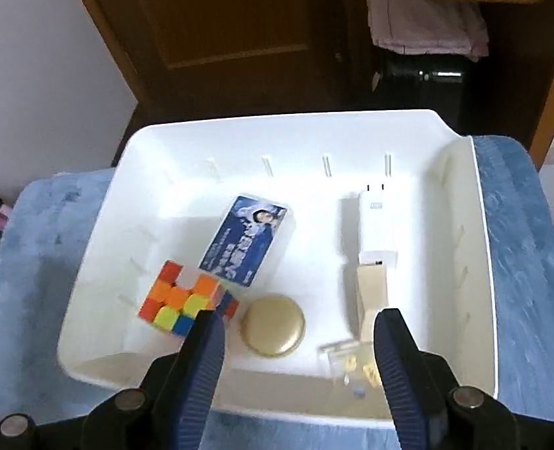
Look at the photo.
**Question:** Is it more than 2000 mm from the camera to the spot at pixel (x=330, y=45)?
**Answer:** No.

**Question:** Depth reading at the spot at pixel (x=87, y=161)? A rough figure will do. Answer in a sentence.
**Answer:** The z-distance from the camera to the spot at pixel (x=87, y=161) is 1219 mm.

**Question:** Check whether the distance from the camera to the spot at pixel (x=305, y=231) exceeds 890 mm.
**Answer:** No.

